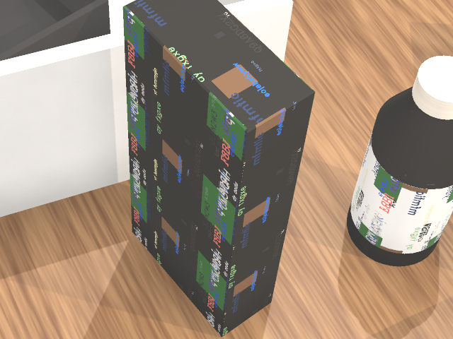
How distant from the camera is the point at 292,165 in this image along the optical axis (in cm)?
42.5

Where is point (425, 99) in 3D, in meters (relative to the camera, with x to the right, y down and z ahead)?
(0.096, -0.034, 0.462)

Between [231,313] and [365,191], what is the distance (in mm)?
100

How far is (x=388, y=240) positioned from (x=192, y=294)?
11.4cm

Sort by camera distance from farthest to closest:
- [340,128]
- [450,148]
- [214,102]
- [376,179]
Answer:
1. [340,128]
2. [376,179]
3. [450,148]
4. [214,102]

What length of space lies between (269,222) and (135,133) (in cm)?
8.1

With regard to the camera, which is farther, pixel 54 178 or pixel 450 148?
pixel 54 178

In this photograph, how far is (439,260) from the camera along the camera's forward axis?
562 mm

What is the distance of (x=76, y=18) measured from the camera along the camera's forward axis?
1.967 ft

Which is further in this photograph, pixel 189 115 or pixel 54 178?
pixel 54 178

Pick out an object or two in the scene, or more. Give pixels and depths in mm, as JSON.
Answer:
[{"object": "box", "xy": [211, 152], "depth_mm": 411}]

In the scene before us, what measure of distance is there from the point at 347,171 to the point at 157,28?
227 mm

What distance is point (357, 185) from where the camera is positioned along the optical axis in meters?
0.541

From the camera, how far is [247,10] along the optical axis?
503 mm

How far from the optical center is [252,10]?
1.652 ft

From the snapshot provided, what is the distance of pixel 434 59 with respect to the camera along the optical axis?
471 millimetres

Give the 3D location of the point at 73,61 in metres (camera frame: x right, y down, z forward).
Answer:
(-0.076, -0.054, 0.480)

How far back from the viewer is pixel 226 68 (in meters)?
0.392
